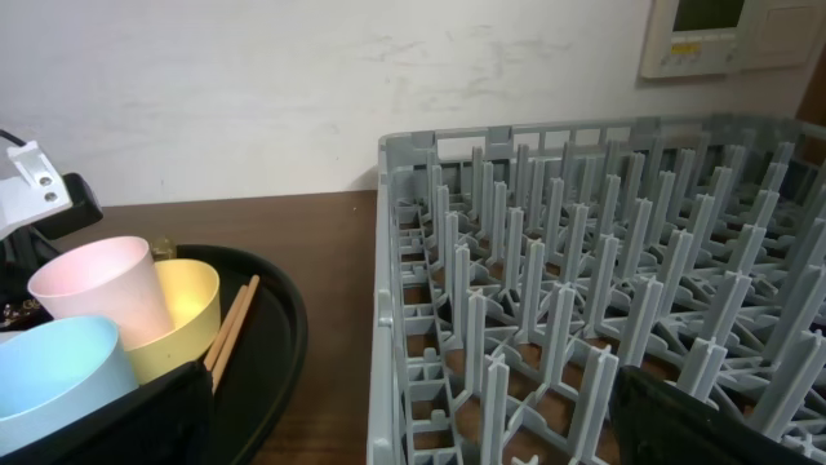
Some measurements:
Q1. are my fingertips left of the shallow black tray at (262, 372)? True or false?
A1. false

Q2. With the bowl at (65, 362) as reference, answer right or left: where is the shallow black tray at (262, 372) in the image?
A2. right

